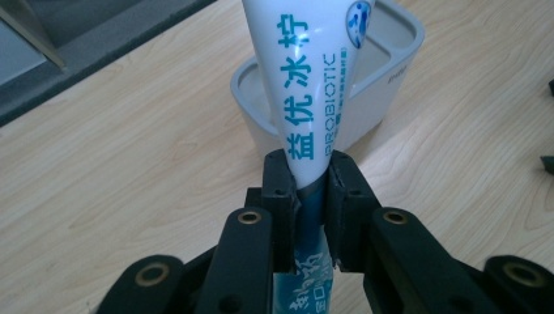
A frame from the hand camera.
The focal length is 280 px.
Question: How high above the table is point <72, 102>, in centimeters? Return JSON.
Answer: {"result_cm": 0.0}

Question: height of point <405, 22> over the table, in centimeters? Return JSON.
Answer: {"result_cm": 11.0}

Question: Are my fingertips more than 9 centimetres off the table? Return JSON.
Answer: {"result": true}

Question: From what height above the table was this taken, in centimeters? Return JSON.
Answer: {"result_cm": 27.8}

